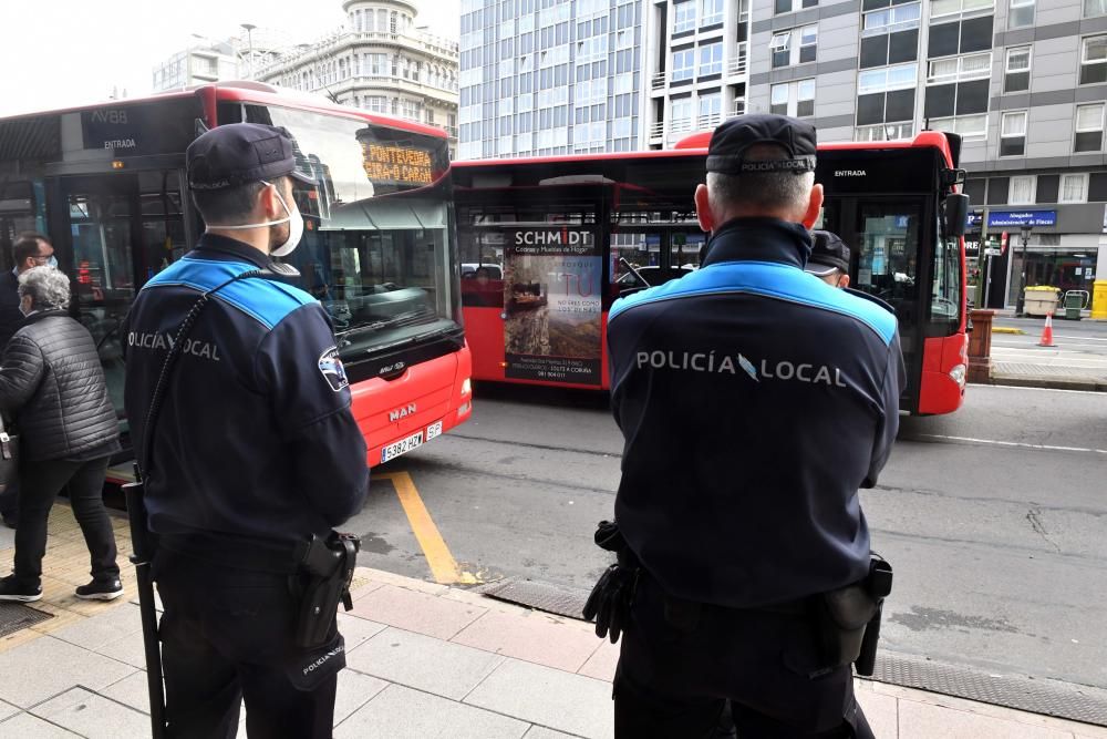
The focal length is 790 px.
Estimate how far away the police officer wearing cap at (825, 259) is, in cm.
441.0
